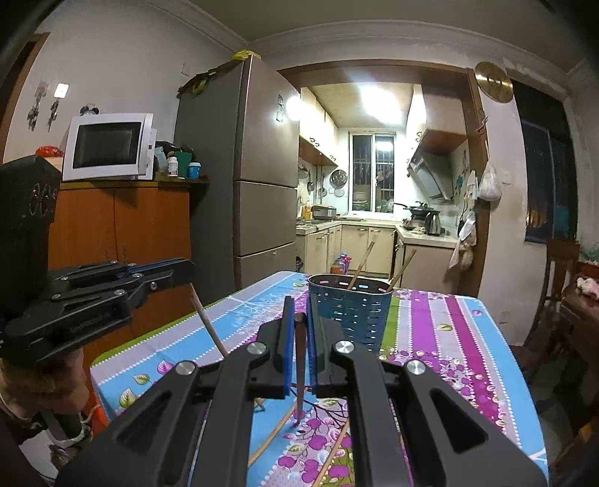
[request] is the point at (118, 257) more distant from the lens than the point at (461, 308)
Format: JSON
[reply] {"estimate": true}
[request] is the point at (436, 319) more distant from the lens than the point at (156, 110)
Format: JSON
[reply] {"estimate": false}
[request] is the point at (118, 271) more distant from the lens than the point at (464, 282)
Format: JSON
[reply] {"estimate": false}
